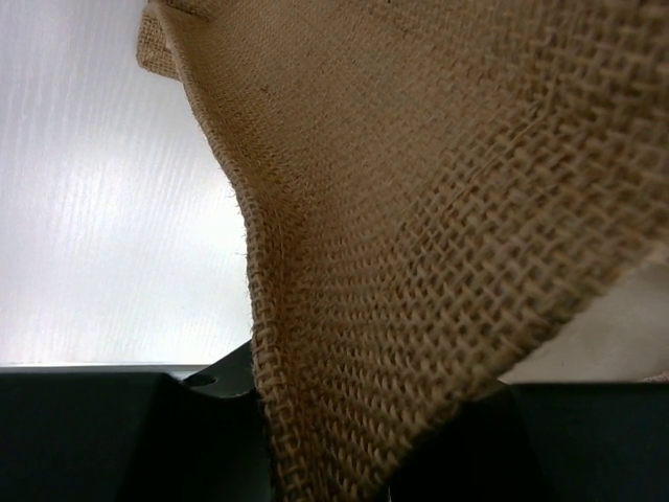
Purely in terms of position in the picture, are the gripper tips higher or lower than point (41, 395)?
The gripper tips are higher in the picture.
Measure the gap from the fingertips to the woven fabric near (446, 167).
Measured from the fingertips, the woven fabric near (446, 167) is 84 mm away.
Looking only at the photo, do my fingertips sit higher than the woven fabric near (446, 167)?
No.
